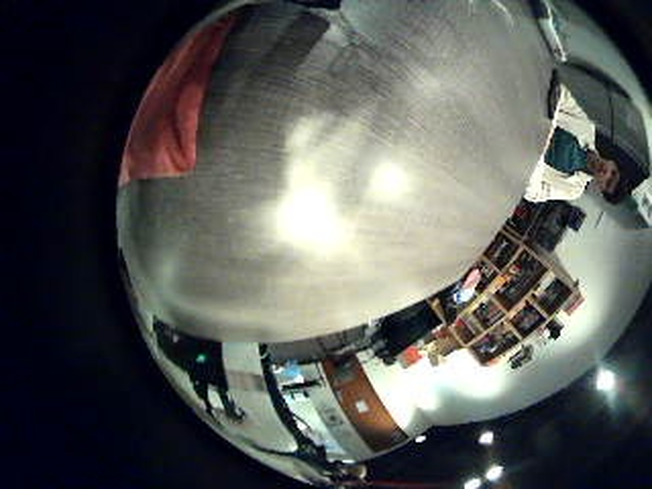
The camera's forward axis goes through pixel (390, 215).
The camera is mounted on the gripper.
Which is farther from the spot the photo was taken from, the surface at (257, 192) or the surface at (494, 174)? Answer in JSON.
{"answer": "surface at (494, 174)"}

Estimate how far from the lens the surface at (296, 157) is. (in m) A rough figure will do. Answer in JSON.
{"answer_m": 0.07}

So how far away from us is the surface at (406, 113) in this picture (m)? A rough figure will do. Answer in JSON.
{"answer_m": 0.09}

So which is further, the surface at (339, 206) or the surface at (384, 259)? Answer in JSON.
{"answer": "surface at (384, 259)"}

How far apart are the surface at (255, 243) and the surface at (494, 174) in real space, point to point (m)? A rough figure will do. Answer in JSON.
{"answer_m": 0.27}

what depth is the surface at (255, 243) at
(in m) A rough figure will do. Answer in JSON.
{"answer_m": 0.08}

Not the pixel distance, the real one: how far is the surface at (384, 259) from the surface at (296, 157) (m)? A rough figure will do. Answer in JSON.
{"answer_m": 0.13}

